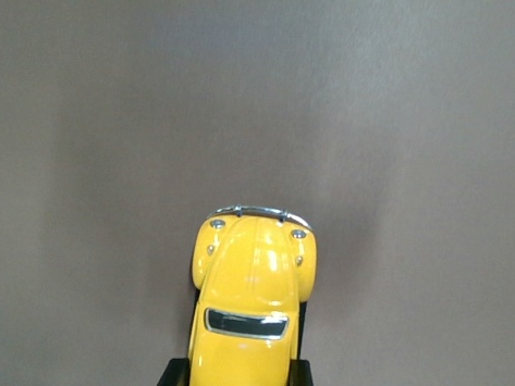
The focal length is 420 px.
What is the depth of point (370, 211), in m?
0.170
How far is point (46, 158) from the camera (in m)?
0.165
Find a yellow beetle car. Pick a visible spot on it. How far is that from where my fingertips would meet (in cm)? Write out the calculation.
Where the fingertips would meet: at (241, 384), depth ≈ 16.4 cm
Yellow beetle car: at (256, 253), depth ≈ 14.8 cm
Forward = object depth − fingertip depth = 14.8 − 16.4 = -1.6 cm
Right of the fingertips ≈ 0.6 cm
Down from the fingertips ≈ -5.2 cm
Distance = √(forward² + right² + down²) = √((-1.6)² + 0.6² + (-5.2)²) = 5.5 cm
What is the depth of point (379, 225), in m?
0.170
